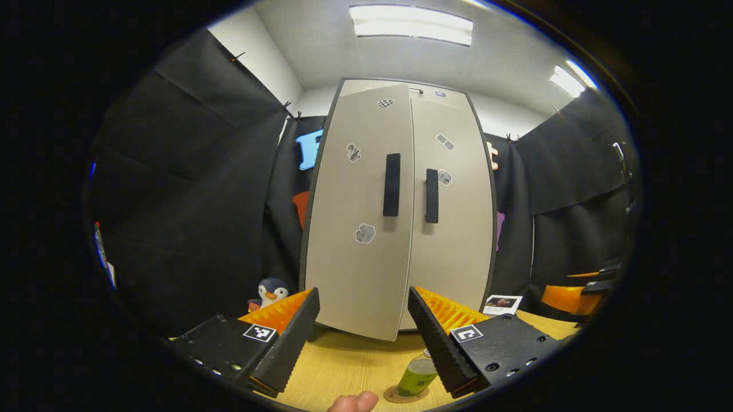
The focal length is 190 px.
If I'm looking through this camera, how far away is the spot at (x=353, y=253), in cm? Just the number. 36.4
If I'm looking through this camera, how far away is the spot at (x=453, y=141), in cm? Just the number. 42.9
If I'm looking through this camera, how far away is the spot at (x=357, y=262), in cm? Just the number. 35.6
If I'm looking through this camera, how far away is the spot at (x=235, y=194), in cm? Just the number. 78.1
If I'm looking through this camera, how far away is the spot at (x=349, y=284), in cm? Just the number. 35.2
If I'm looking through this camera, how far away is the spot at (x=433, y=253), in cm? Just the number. 38.4
